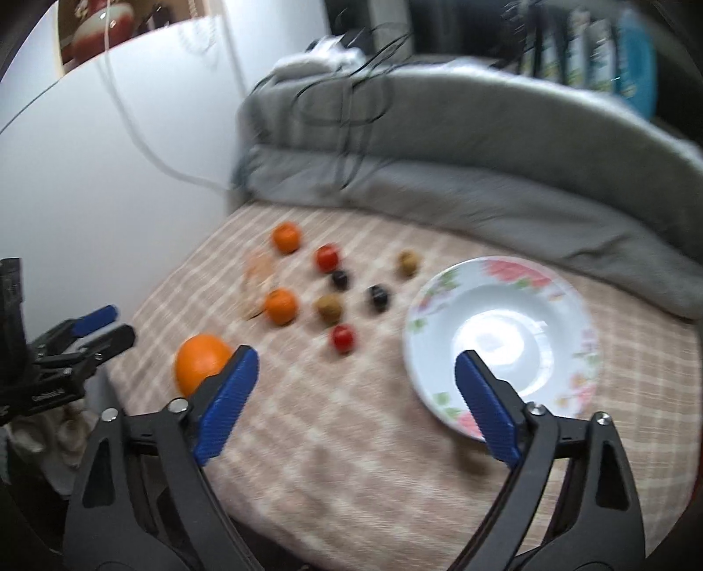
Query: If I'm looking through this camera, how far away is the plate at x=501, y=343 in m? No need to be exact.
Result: around 0.22 m
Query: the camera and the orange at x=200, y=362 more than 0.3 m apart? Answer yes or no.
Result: no
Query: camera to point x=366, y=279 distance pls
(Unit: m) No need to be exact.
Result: around 0.30 m
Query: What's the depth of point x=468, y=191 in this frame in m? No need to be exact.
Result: around 0.30 m
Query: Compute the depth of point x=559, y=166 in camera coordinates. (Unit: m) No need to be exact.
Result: around 0.23 m
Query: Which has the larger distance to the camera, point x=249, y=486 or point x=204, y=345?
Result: point x=204, y=345
